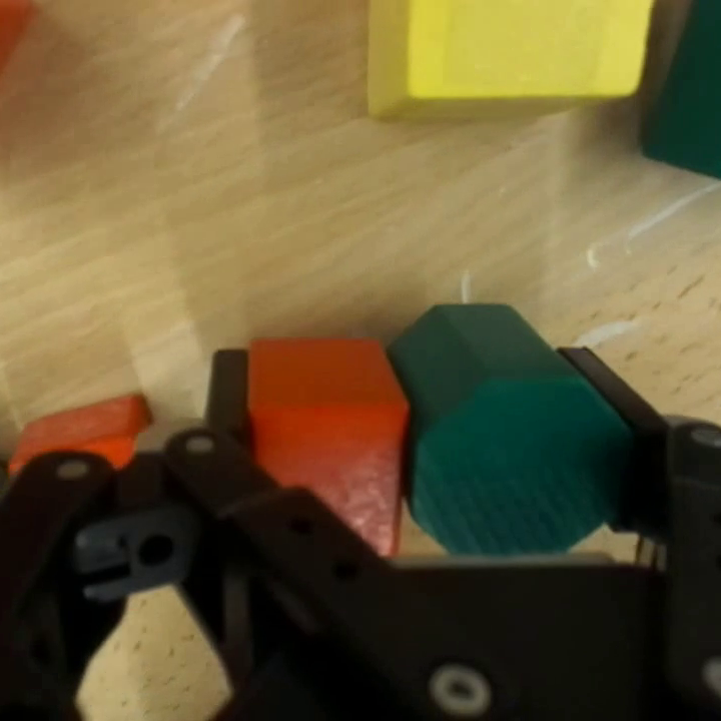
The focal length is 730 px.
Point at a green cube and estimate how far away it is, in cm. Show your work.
Pixel: (520, 442)
Edge pixels: (409, 441), (615, 413)
Span in pixels = sqrt((615 - 409)**2 + (441 - 413)**2) = 208 px
True span ~ 3.7 cm
Distance from the camera = focal length * true span / span in pixels = 730 * 3.7 / 208 = 13.0 cm
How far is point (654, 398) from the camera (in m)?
0.188
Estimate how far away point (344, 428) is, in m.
0.128
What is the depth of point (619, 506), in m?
0.136
